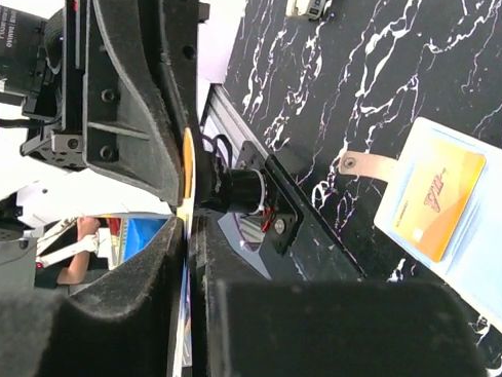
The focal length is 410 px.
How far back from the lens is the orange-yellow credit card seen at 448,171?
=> It's 299 millimeters away.
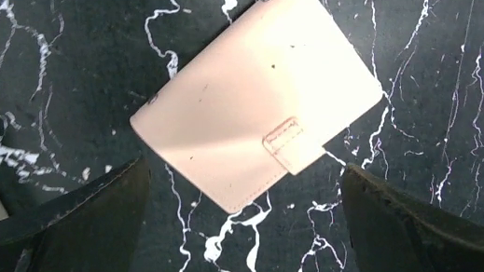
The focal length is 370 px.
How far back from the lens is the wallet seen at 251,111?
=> It's 177 millimeters away.
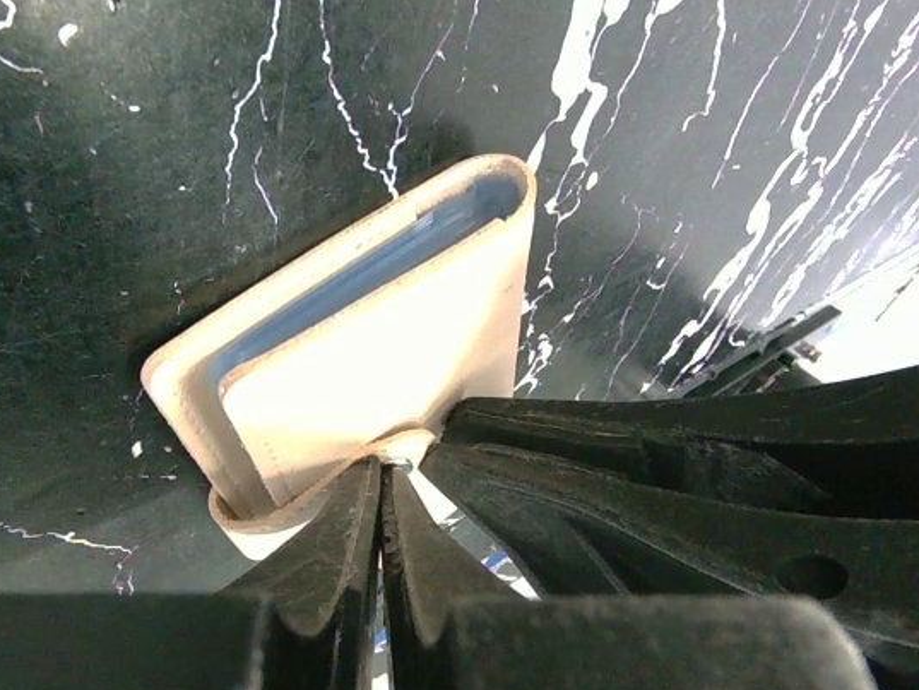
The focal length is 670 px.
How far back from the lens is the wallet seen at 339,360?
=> It's 117 millimeters away.
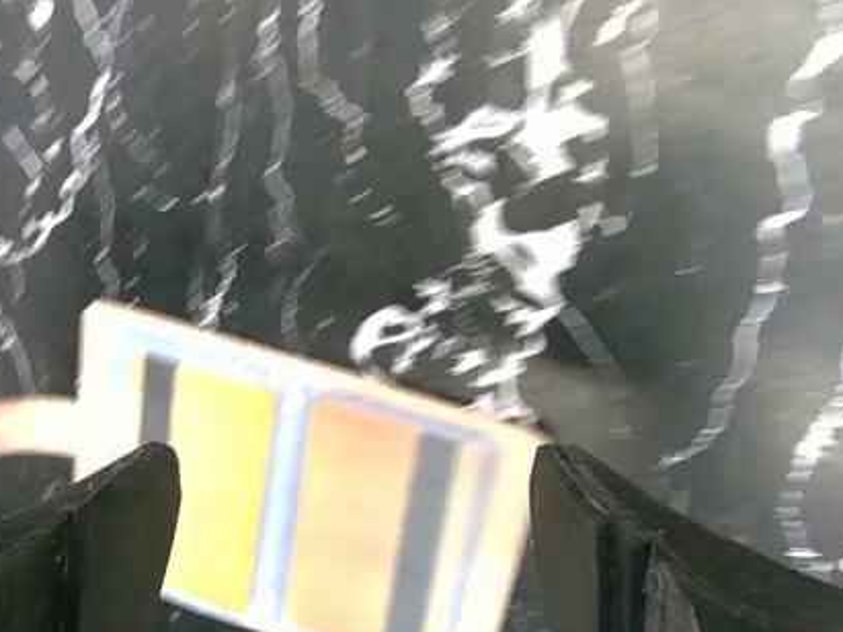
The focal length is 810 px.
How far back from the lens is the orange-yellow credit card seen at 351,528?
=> It's 260 millimeters away.
